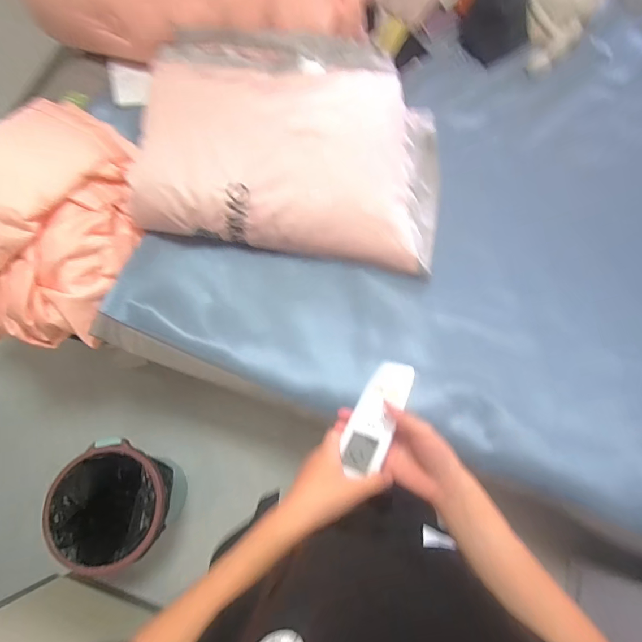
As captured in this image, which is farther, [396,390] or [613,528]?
[613,528]

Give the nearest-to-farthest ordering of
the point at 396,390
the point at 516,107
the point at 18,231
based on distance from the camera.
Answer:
the point at 396,390 → the point at 18,231 → the point at 516,107

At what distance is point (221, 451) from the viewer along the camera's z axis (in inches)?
47.58

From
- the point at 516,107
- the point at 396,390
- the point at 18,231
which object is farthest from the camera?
the point at 516,107

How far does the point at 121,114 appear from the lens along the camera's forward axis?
992mm

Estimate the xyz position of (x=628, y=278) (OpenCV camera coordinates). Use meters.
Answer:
(0.711, -0.099, 0.896)

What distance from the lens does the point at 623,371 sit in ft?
2.73

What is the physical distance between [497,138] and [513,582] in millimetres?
1064

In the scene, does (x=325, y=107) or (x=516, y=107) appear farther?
(x=516, y=107)

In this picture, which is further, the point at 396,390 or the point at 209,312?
the point at 209,312

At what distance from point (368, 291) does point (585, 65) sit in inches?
38.08

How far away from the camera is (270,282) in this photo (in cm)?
85.8

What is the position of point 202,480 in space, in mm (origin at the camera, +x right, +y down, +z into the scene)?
(-368, 492, 1200)

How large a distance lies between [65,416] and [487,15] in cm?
179.1

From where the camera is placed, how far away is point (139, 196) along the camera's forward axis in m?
0.79

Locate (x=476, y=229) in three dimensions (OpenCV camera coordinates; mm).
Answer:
(369, -217, 919)

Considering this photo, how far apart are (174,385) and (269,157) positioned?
80.9cm

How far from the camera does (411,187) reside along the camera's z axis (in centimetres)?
93.4

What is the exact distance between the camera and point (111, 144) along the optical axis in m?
0.88

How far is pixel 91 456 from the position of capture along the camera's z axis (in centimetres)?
93.5

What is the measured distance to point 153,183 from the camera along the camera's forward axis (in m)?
0.80

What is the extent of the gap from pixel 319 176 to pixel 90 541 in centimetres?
101.5

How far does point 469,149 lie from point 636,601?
44.00 inches
